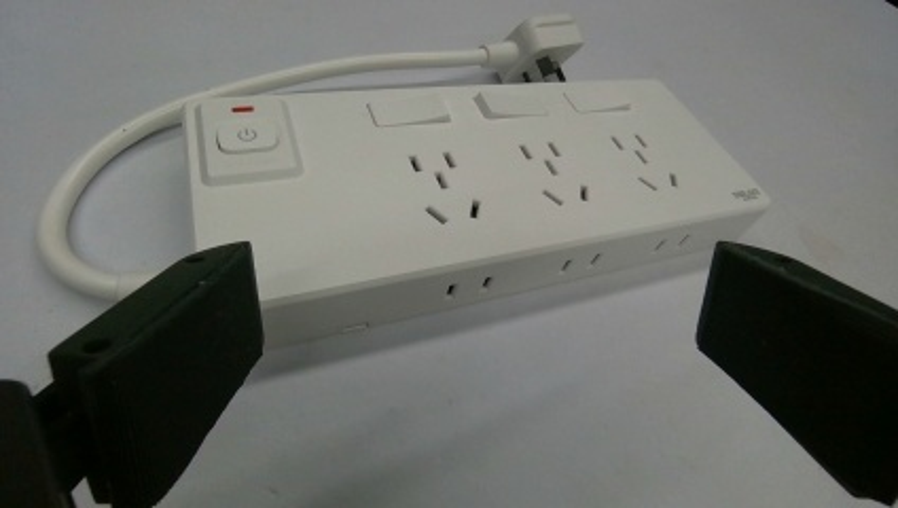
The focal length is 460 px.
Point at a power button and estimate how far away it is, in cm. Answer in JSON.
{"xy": [248, 136], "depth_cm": 14.7}
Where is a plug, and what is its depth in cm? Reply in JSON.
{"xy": [528, 58], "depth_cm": 21.6}
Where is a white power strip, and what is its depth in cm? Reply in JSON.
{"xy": [424, 200], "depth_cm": 15.0}
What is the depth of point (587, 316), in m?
0.16
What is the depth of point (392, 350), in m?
0.14
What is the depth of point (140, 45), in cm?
20.1
